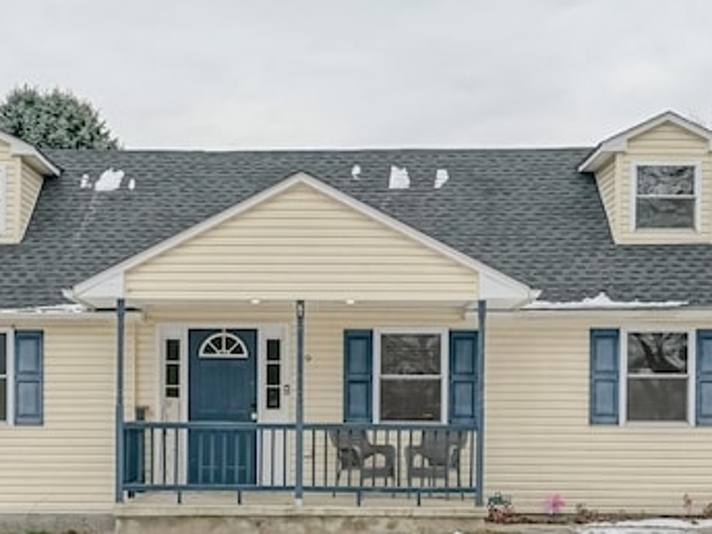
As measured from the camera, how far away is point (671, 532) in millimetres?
11391

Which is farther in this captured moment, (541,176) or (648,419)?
(541,176)

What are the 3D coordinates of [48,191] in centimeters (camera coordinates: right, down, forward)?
(-458, -112, 1424)

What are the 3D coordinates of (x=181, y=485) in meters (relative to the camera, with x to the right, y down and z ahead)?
(-2.12, 2.64, 11.43)

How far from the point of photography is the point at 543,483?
12.4m

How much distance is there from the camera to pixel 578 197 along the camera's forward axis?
14278 mm

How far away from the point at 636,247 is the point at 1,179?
8815 mm

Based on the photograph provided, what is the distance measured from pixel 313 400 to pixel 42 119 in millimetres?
15089

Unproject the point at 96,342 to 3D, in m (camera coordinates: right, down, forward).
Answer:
(-3.37, 0.98, 12.30)

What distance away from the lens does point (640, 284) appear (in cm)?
1269

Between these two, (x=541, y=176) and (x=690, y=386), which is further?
(x=541, y=176)

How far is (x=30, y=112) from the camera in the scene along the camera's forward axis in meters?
24.6

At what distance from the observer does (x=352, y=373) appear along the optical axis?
1258 centimetres

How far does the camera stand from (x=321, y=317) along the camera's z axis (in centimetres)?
1265

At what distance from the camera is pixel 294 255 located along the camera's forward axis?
11369 millimetres

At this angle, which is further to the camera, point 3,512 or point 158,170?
point 158,170

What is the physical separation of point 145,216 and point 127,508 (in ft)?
15.0

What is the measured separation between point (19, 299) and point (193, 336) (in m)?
2.29

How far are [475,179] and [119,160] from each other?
18.3ft

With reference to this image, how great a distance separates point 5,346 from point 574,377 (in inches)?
291

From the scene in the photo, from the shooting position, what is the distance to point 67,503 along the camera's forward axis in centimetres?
1207
